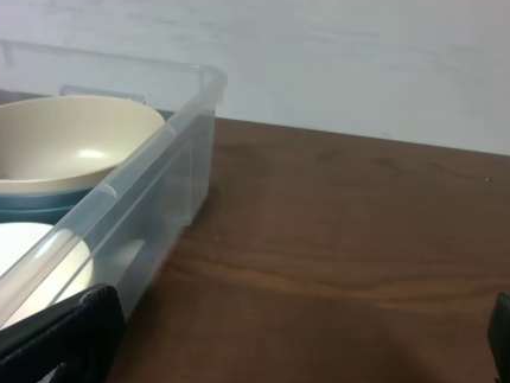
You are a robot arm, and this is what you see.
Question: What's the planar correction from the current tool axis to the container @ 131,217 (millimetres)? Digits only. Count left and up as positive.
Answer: (+102, -44)

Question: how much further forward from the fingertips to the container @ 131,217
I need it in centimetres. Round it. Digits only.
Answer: 13

